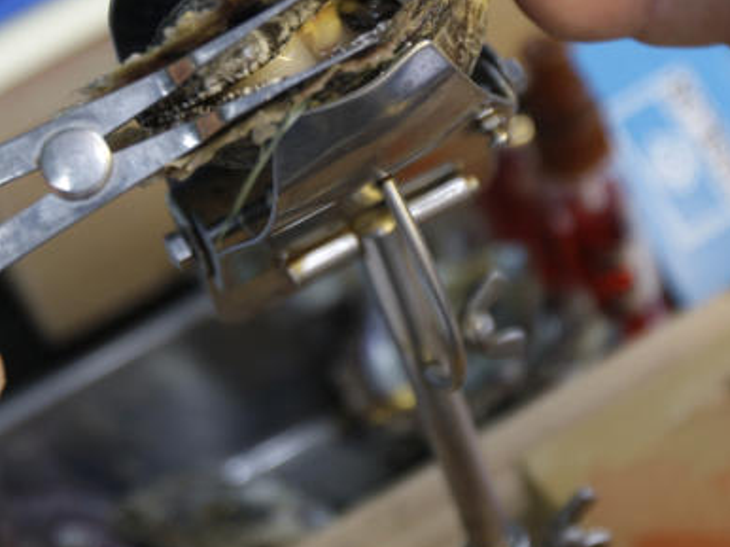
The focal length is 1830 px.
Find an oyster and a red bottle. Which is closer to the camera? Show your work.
Oyster: pixel (328, 14), depth: about 25.5 cm
Red bottle: pixel (570, 195), depth: about 39.5 cm
Compare the depths: 25.5 < 39.5
Answer: oyster
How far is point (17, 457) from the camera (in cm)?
38.4
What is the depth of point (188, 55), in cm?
23.8
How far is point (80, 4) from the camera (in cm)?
40.4
